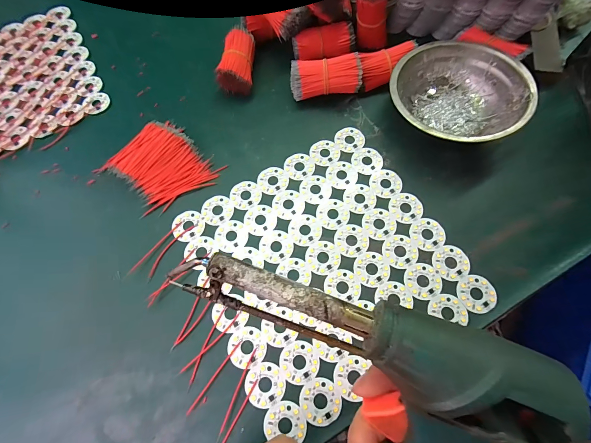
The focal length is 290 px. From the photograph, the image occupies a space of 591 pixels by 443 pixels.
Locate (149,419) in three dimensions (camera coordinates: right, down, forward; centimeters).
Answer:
(-11.0, 14.8, 21.8)

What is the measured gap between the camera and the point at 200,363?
0.233m

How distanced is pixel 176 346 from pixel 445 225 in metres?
0.256

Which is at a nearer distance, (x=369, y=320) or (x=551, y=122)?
(x=369, y=320)

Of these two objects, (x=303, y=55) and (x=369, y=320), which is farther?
(x=303, y=55)

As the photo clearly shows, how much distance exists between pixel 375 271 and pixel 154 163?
23.7 cm

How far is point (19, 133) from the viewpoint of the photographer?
32.5 centimetres

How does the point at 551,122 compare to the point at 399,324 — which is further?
the point at 551,122

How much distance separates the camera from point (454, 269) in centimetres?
25.2

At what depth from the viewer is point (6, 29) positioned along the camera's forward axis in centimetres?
38.7

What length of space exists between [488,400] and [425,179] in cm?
21.2

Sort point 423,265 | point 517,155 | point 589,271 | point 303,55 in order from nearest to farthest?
point 423,265, point 517,155, point 303,55, point 589,271

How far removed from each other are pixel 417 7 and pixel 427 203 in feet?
0.765

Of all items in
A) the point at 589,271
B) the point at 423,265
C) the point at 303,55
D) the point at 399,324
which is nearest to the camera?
the point at 399,324

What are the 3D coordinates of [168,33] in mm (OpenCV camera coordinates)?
(-164, -242, 376)

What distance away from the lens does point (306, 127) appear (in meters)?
0.315

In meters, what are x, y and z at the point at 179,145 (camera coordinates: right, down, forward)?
(-0.120, -0.079, 0.300)

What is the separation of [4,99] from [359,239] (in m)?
0.439

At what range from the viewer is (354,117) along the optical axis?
0.318m

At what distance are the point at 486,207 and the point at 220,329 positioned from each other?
0.266 meters

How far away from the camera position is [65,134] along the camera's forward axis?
32.2cm

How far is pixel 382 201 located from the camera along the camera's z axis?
27.9cm

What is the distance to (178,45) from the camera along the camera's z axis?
1.206 ft
